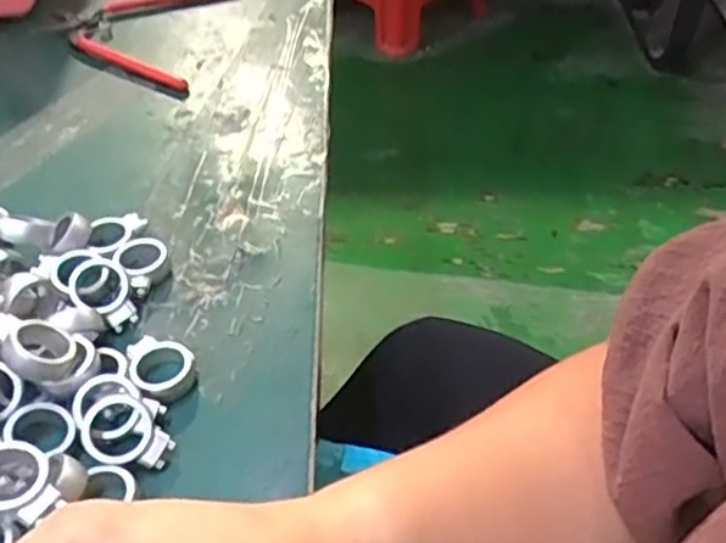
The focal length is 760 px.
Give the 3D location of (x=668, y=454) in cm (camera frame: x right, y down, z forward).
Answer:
(10.4, 6.2, 25.5)

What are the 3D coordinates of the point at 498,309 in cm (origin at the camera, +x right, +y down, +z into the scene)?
(23.3, 6.6, 129.6)

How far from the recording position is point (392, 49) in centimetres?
175.5

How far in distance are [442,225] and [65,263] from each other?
1115mm

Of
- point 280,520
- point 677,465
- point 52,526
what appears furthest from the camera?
point 677,465

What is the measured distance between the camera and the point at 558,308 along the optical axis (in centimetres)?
132.6

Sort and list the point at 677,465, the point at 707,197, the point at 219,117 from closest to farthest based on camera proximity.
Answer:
1. the point at 677,465
2. the point at 219,117
3. the point at 707,197

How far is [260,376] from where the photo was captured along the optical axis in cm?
32.4

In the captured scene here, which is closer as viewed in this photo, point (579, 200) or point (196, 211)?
point (196, 211)

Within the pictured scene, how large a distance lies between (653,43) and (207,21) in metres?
1.702

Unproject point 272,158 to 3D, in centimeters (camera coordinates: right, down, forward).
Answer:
(-5.0, -6.3, 42.5)

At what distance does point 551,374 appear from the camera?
1.060ft

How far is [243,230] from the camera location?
0.385m

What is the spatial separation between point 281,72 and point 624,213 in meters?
1.131

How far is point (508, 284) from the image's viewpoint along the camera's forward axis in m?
1.338

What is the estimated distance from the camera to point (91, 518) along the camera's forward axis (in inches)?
7.72

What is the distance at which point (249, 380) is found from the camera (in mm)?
323

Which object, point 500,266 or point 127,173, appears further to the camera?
point 500,266

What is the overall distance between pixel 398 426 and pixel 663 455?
253 mm

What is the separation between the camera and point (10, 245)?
1.165ft

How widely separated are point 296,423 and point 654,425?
5.37 inches

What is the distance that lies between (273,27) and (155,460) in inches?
13.50

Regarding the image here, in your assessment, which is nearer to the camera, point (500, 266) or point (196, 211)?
point (196, 211)
